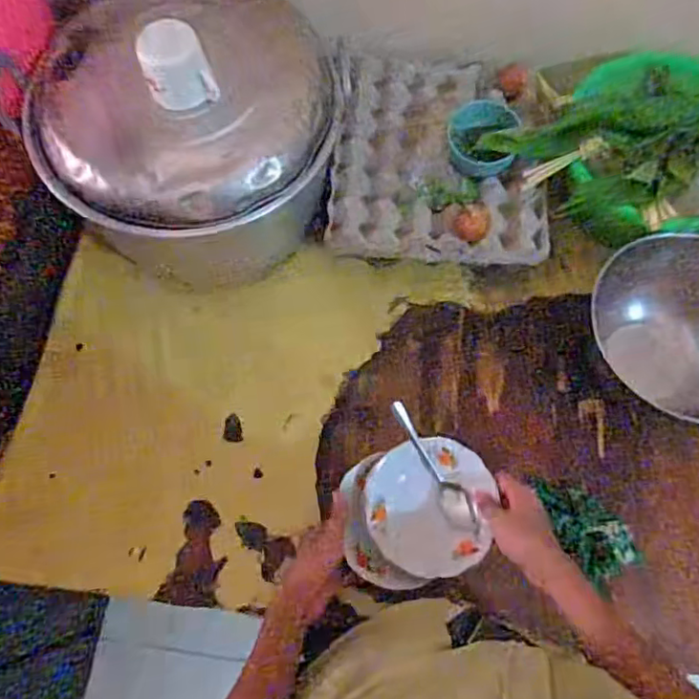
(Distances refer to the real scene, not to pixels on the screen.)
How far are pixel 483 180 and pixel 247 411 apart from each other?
0.452 meters

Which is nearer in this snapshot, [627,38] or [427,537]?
[427,537]

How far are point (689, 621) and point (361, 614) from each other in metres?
0.434

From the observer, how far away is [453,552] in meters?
0.698

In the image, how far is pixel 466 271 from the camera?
2.892 feet

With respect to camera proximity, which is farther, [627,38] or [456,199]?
[627,38]

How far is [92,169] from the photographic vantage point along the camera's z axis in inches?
26.45

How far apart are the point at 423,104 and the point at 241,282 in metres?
0.374

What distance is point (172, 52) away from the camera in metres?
0.650

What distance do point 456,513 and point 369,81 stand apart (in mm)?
630

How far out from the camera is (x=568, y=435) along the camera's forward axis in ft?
2.651

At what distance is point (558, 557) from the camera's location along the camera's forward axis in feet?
2.062

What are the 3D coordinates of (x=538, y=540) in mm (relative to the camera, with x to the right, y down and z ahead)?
(202, 203, 643)

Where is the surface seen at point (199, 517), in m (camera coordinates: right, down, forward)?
(-0.190, 0.213, 0.769)

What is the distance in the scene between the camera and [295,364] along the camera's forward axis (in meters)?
0.865

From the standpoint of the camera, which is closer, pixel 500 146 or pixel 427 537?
pixel 427 537

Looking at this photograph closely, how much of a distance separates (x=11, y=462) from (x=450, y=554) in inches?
23.22

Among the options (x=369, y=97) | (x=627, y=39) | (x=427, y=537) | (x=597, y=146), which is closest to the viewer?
(x=427, y=537)

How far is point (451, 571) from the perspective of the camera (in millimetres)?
692

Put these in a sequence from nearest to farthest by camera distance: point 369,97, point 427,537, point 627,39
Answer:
point 427,537
point 369,97
point 627,39

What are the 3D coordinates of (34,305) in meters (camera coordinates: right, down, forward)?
(-0.449, -0.063, 0.858)

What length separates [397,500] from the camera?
0.711m

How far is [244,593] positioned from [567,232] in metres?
0.652
